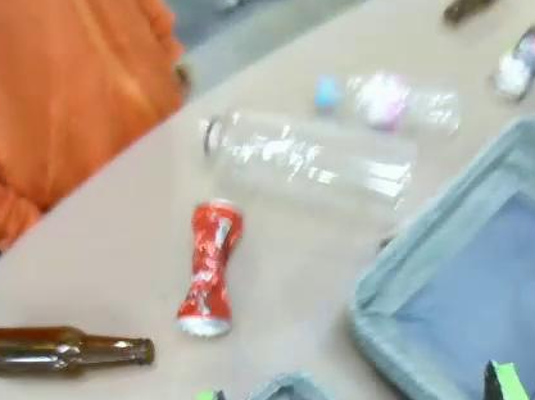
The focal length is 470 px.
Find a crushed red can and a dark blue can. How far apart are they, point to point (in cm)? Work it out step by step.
Crushed red can: pixel (209, 268), depth ≈ 42.4 cm
Dark blue can: pixel (529, 58), depth ≈ 53.6 cm
Offset across the image ≈ 46.5 cm
Depth offset = 53.6 − 42.4 = 11.2 cm
Distance = √(offset across the image² + depth offset²) = √(46.5² + 11.2²) = 47.8 cm
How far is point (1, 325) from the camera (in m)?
0.437
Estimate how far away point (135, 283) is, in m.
0.461
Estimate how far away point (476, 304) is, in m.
0.456
